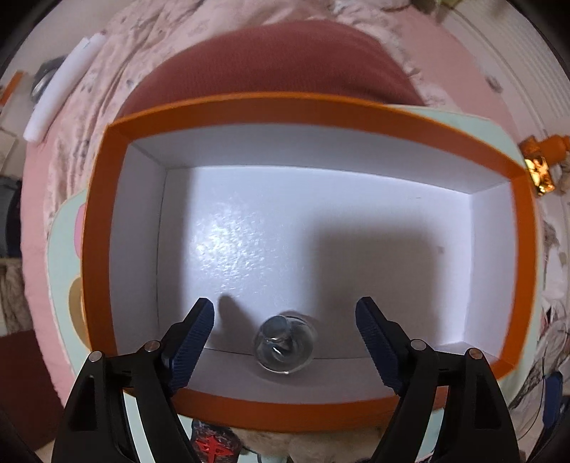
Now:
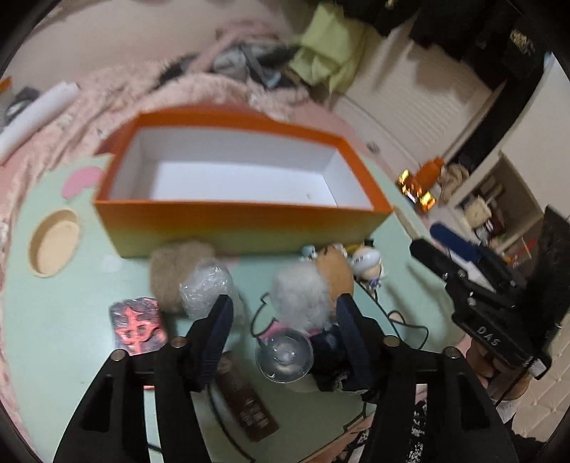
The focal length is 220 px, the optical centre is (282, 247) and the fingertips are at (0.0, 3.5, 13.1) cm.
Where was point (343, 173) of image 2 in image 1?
[501, 212]
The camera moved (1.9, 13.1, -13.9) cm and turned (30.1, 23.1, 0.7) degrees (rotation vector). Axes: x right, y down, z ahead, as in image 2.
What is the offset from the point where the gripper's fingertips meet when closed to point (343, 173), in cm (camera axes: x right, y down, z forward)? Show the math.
Match in image 1: (501, 212)
Lens distortion: significant, but it mostly cancels in the depth
With the camera's turn undone = (501, 212) rotated by (-30.1, -23.1, -0.7) degrees = (376, 325)
Disparity in y = 325 - 173 = 152 px
Pixels from centre = 325 - 247 = 78 px
Depth = (focal length * move down - pixels from centre * move ahead) / disparity = (220 * 13.1 - 78 * (-13.9)) / 152 = (2882 - (-1084.2)) / 152 = 3966.2 / 152 = 26.1 cm
Right of the camera ≈ 7.8 cm
Down from the camera ≈ -9.4 cm
Offset = (right, down, depth) - fingertips = (7.8, -9.4, 26.1) - (0.0, 3.5, 13.1) = (7.8, -12.9, 13.0) cm
Would the fingertips close on that exact spot? no
